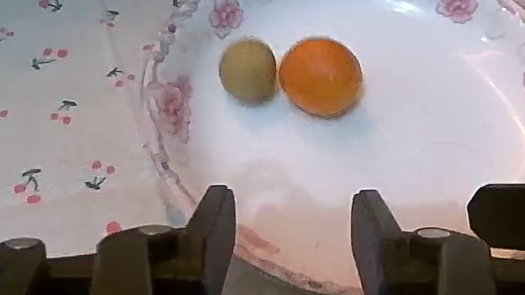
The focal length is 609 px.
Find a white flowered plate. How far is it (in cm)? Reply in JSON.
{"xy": [484, 156], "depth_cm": 24.3}
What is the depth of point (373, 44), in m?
0.283
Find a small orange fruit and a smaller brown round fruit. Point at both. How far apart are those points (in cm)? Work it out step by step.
Small orange fruit: at (321, 76), depth ~ 24.1 cm
Smaller brown round fruit: at (248, 70), depth ~ 24.6 cm
Gap in the image plane ~ 3.0 cm
Depth gap = 24.6 - 24.1 = 0.5 cm
Total distance = sqrt(gap in the image plane**2 + depth gap**2) = sqrt(3.0**2 + 0.5**2) = 3.0 cm
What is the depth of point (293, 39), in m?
0.282
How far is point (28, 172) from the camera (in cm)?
23.1
